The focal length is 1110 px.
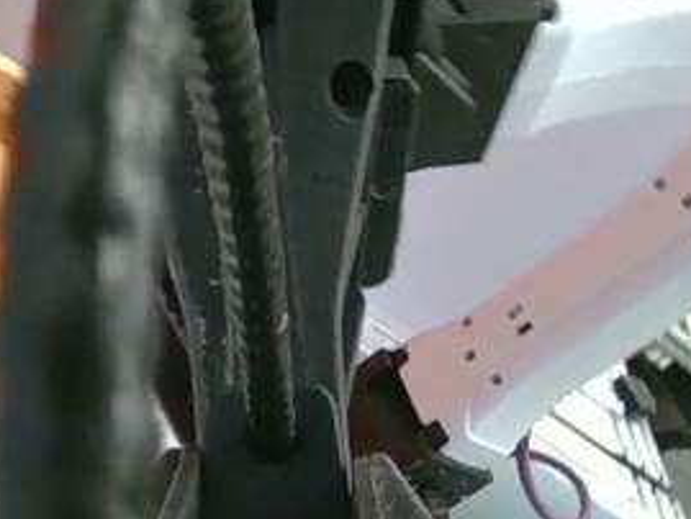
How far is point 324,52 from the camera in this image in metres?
0.186

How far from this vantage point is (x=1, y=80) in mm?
683

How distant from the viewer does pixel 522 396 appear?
0.519m

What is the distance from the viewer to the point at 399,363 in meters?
0.550

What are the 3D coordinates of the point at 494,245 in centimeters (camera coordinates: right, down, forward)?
(12.1, -1.0, 92.1)

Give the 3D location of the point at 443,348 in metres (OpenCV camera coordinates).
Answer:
(0.047, 0.044, 0.540)

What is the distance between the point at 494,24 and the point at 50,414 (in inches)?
10.98

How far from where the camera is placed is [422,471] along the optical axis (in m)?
0.533

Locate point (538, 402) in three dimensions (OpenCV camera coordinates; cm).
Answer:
(9.0, 6.8, 52.4)

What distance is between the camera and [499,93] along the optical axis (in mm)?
334

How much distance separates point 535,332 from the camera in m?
0.517

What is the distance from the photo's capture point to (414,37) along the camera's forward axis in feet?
0.738

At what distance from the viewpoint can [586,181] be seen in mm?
895
